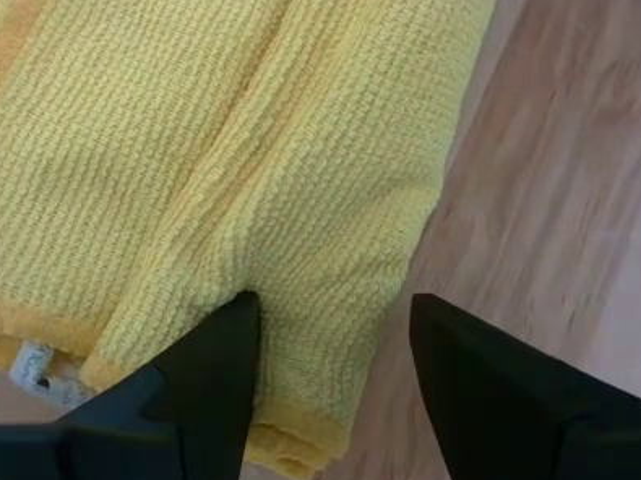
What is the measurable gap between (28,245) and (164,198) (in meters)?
0.026

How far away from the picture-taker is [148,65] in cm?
9.6

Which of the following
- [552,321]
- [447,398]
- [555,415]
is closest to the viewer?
[555,415]

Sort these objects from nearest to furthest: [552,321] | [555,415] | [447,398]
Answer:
[555,415] → [447,398] → [552,321]

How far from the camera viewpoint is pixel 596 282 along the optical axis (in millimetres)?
127

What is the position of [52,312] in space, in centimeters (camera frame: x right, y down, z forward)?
(-4.8, 1.3, 9.1)

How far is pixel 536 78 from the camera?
12.9 centimetres

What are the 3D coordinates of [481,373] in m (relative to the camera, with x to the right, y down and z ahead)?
(0.023, 0.019, 0.077)

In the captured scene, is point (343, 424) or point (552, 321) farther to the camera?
point (552, 321)

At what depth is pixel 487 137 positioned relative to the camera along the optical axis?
127mm

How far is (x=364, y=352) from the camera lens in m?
0.100

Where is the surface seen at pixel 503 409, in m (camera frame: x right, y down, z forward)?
(0.024, 0.022, 0.071)

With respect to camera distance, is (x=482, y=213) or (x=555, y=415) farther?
(x=482, y=213)

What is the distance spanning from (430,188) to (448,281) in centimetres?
2.9

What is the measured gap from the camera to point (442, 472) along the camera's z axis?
0.390 feet

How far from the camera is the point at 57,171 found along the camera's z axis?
0.091 meters

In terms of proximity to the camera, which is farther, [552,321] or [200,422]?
[552,321]

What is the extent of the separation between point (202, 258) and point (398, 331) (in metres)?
0.048

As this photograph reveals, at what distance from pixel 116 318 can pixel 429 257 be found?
0.229ft

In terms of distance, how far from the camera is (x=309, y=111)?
3.70 inches

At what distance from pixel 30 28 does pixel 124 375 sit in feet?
0.220

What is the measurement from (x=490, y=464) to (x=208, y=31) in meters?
0.087

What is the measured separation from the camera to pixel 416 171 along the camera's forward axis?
101mm
